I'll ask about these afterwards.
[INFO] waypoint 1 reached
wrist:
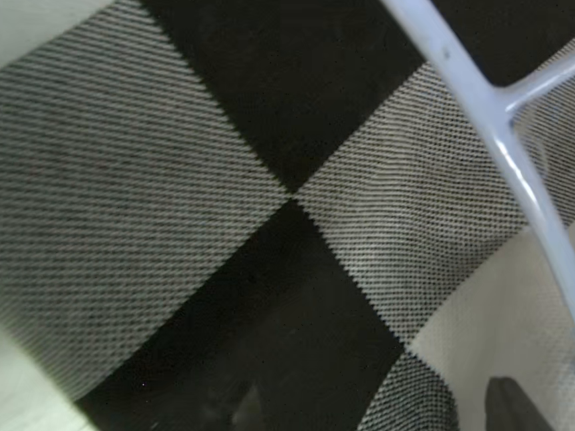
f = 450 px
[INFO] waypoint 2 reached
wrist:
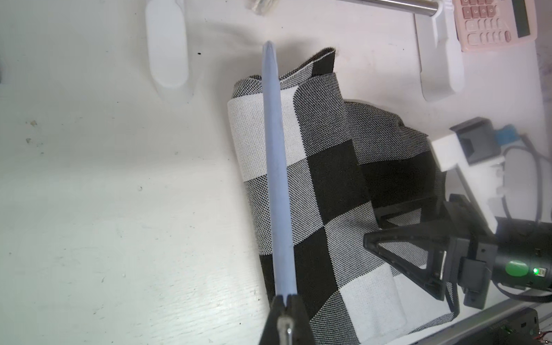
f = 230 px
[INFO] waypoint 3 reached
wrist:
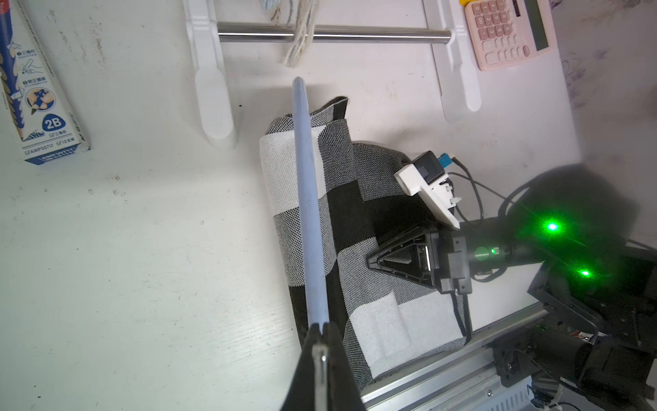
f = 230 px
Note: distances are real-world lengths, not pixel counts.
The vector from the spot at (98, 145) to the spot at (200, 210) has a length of 12.2 cm.
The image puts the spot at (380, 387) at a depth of 32.5 cm.
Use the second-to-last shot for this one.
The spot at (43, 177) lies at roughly 21.3 cm from the camera.
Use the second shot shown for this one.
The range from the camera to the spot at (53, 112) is 21.7 cm.
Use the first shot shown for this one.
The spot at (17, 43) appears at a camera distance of 13.7 cm.
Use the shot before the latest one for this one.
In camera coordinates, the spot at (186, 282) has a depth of 24.1 cm.
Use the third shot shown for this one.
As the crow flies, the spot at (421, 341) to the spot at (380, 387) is 8.4 cm.
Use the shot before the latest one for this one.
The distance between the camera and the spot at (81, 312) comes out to 21.6 cm.
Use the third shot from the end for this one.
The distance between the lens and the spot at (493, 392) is 8.8 cm.
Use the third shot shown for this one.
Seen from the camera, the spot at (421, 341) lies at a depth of 32.2 cm.
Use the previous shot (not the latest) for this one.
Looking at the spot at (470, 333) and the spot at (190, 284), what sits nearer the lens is the spot at (190, 284).
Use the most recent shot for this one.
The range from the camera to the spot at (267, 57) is 30.9 cm.
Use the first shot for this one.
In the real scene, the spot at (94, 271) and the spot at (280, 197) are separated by 5.8 cm, point to point.
